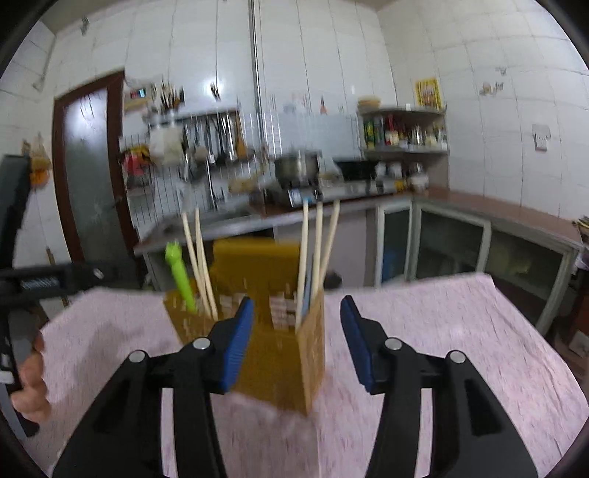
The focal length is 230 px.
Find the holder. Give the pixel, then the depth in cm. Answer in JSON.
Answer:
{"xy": [276, 368], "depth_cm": 16.8}

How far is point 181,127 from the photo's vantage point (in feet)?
3.524

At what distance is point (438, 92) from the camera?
50.12 inches

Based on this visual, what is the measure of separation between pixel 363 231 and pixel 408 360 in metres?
1.248

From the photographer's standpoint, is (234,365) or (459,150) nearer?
(234,365)

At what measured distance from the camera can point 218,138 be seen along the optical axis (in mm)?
1209

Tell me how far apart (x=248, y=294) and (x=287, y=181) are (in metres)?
1.005

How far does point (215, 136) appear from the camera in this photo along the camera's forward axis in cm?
120.5

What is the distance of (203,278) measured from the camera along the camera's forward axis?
0.801 feet

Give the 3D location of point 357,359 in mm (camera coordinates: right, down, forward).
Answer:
(26, 49, 82)

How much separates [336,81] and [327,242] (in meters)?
1.818

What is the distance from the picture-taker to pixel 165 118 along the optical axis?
1.031 m

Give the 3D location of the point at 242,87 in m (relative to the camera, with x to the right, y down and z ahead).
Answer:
(-0.350, -1.035, 1.232)

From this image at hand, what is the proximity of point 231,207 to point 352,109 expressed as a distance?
1240mm

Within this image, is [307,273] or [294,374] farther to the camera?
[307,273]

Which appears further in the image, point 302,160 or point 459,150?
point 459,150

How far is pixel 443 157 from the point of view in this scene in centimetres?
147.4

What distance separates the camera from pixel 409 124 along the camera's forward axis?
4.996 feet

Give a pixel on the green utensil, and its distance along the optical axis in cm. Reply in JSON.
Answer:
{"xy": [180, 272], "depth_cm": 21.7}
